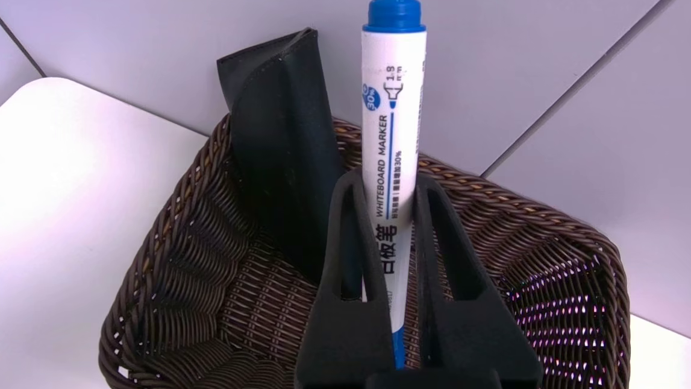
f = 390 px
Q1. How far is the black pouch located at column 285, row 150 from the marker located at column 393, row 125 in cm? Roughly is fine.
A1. 13

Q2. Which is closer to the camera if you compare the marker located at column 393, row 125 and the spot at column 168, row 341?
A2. marker located at column 393, row 125

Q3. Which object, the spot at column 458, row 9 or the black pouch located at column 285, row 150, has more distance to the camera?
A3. black pouch located at column 285, row 150

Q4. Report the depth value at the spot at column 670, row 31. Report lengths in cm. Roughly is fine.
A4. 16

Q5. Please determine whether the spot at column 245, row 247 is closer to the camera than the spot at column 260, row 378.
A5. no

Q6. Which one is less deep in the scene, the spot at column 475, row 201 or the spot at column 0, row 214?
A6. spot at column 475, row 201

